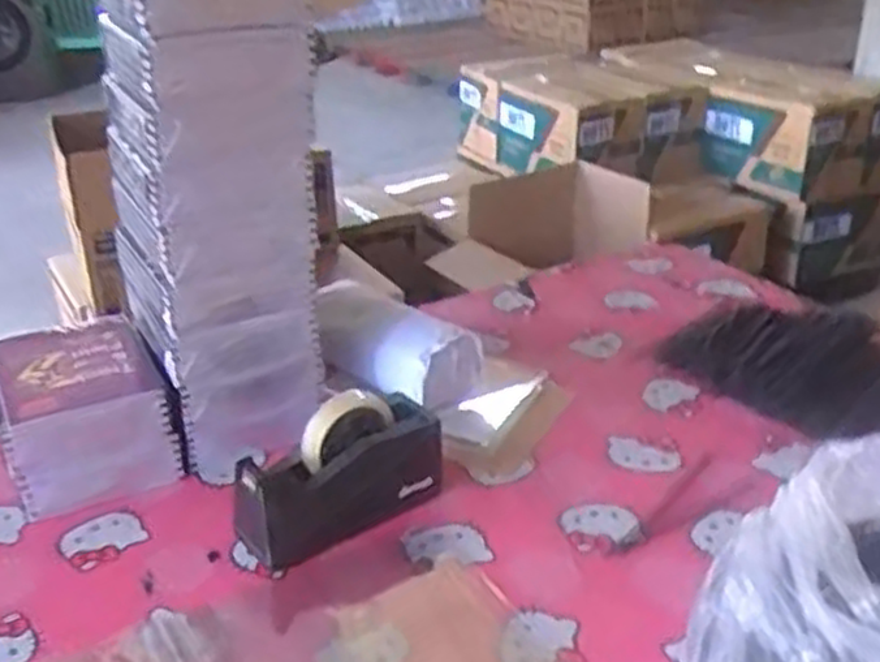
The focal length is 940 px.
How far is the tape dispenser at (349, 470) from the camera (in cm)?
90.0
